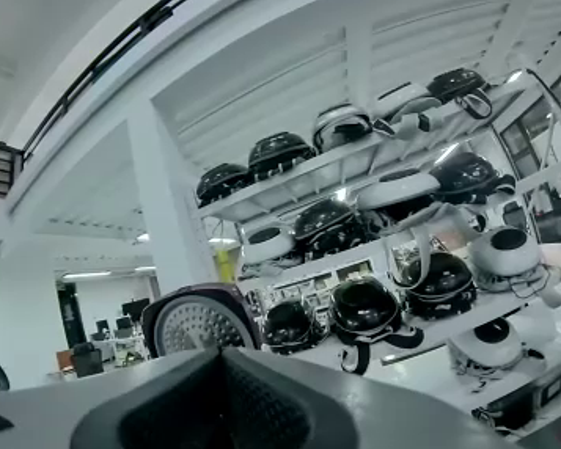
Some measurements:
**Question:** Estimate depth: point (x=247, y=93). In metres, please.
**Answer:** 1.931

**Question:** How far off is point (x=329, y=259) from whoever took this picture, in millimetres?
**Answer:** 1030

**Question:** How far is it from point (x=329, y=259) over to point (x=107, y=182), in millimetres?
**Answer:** 2555

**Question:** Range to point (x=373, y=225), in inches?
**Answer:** 43.8

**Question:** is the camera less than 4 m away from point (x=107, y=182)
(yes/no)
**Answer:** Yes

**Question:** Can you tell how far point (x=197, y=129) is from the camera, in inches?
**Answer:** 83.3

